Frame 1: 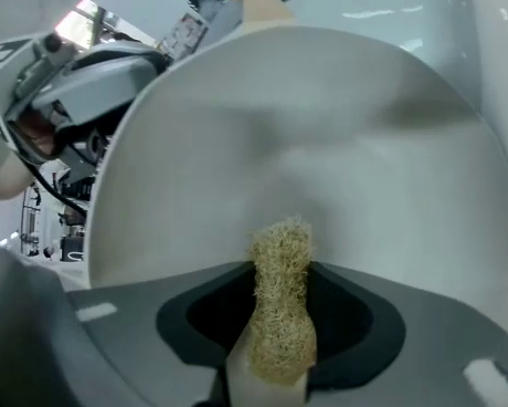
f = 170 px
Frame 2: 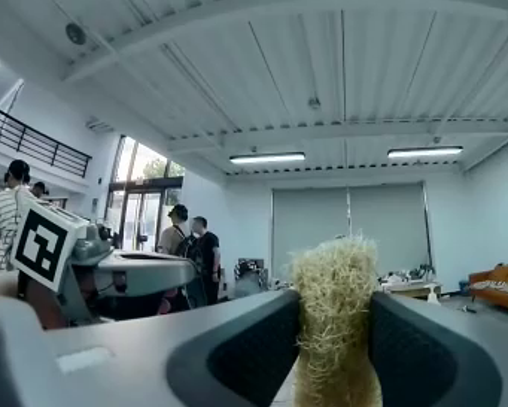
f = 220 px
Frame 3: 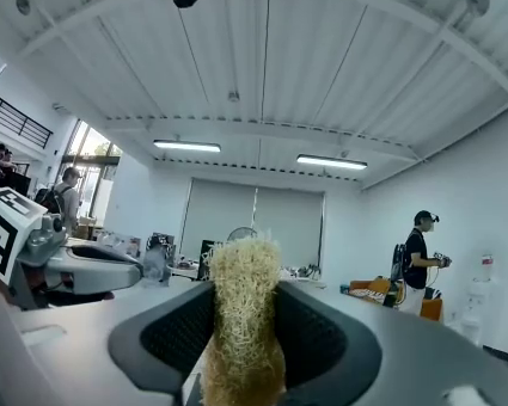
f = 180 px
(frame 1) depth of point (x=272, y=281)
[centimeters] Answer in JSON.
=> {"estimate_cm": 10}
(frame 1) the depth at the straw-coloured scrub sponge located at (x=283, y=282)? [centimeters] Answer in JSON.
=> {"estimate_cm": 10}
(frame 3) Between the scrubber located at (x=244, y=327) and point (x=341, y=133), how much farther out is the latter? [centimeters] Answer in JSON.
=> {"estimate_cm": 225}
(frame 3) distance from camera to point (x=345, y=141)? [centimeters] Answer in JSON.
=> {"estimate_cm": 233}
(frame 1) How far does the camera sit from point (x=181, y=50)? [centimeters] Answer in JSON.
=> {"estimate_cm": 265}
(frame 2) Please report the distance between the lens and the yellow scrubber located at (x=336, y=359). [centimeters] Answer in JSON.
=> {"estimate_cm": 9}
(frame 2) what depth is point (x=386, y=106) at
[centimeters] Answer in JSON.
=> {"estimate_cm": 212}
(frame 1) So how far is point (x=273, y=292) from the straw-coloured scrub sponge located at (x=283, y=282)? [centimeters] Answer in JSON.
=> {"estimate_cm": 1}
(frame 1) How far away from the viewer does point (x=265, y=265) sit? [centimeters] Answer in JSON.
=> {"estimate_cm": 10}
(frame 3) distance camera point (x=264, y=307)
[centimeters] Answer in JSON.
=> {"estimate_cm": 10}
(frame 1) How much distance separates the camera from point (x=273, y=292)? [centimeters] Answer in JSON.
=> {"estimate_cm": 10}
